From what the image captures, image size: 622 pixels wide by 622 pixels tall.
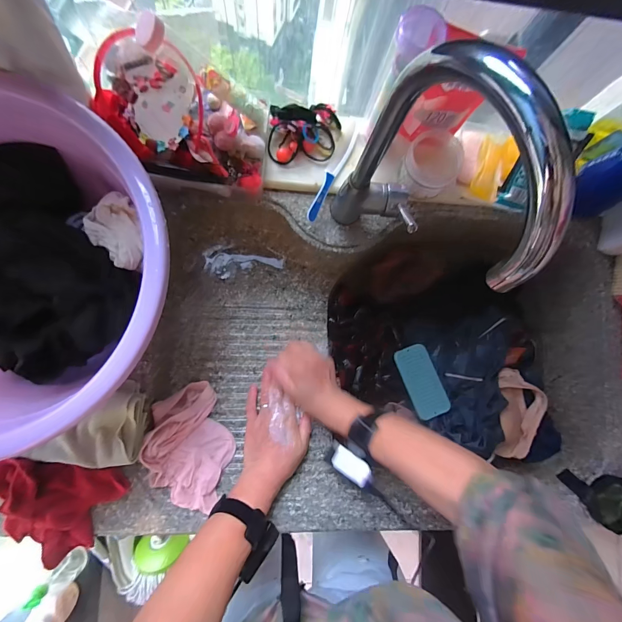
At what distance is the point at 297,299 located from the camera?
1.930 ft

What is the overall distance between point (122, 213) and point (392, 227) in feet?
1.29

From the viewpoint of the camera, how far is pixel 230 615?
0.53 m

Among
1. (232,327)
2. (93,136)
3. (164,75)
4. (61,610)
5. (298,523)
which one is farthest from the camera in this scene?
(61,610)

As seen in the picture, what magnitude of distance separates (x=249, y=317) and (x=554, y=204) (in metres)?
0.46

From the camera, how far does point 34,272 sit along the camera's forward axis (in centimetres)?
32.6

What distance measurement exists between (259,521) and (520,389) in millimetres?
557

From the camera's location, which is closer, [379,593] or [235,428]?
[379,593]

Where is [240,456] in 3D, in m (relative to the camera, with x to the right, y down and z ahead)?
(-0.112, 0.230, 0.497)

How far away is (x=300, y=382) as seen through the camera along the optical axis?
1.531 feet

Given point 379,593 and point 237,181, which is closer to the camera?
point 379,593

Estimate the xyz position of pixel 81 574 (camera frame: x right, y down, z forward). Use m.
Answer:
(-0.651, 0.749, 0.894)

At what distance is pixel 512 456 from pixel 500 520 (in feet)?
1.31

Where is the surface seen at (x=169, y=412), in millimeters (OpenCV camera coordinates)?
(-216, 154, 478)

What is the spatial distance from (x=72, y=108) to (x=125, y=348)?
0.816ft

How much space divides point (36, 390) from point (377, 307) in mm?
605

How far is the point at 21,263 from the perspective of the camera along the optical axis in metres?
0.32

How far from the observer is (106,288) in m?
0.35

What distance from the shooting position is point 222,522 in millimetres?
375

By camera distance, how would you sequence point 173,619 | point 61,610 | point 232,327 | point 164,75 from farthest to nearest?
point 61,610 > point 232,327 > point 164,75 > point 173,619

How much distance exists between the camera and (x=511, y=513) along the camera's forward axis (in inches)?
10.96

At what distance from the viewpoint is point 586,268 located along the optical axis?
1.899ft
